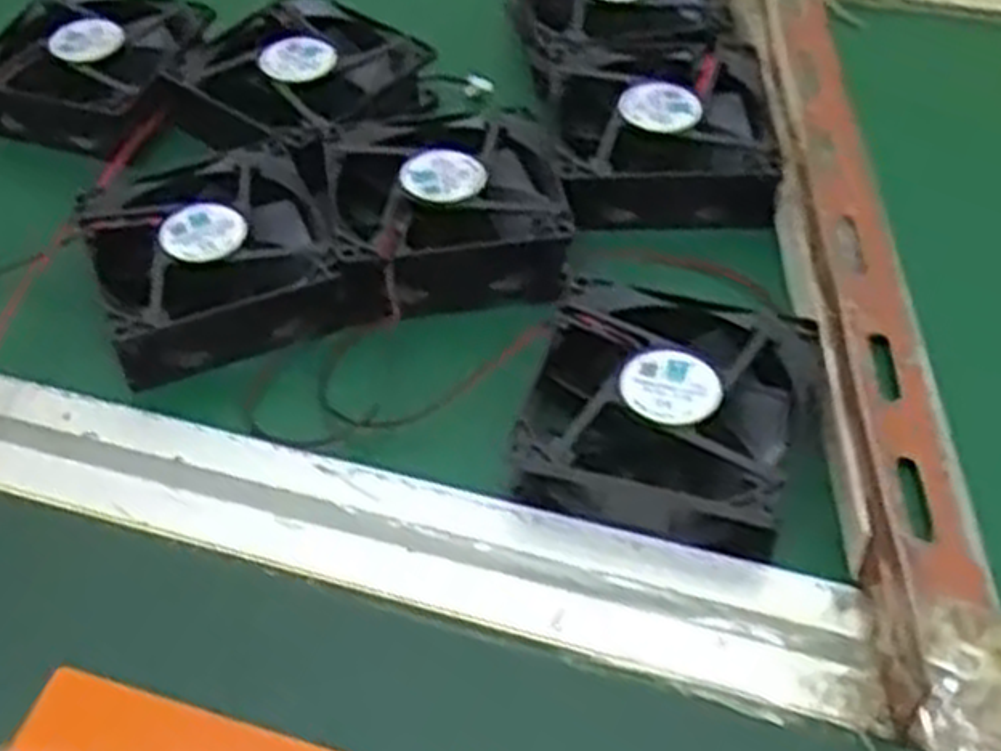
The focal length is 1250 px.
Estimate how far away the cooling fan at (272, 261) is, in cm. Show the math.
Edges: (113, 349), (381, 265)
Real size ~ 9.9 cm
Size in the image = sqrt((381 - 113)**2 + (349 - 265)**2) = 281 px
Depth = focal length * real size / size in the image = 1250 * 9.9 / 281 = 44.0 cm
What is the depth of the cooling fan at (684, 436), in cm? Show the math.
Edges: (539, 368), (806, 434)
Real size ~ 8.4 cm
Size in the image = sqrt((806 - 539)**2 + (434 - 368)**2) = 275 px
Depth = focal length * real size / size in the image = 1250 * 8.4 / 275 = 38.2 cm
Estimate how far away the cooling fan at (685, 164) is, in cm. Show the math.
Edges: (550, 135), (775, 135)
Real size ~ 8.4 cm
Size in the image = 775 - 550 = 225 px
Depth = focal length * real size / size in the image = 1250 * 8.4 / 225 = 46.7 cm
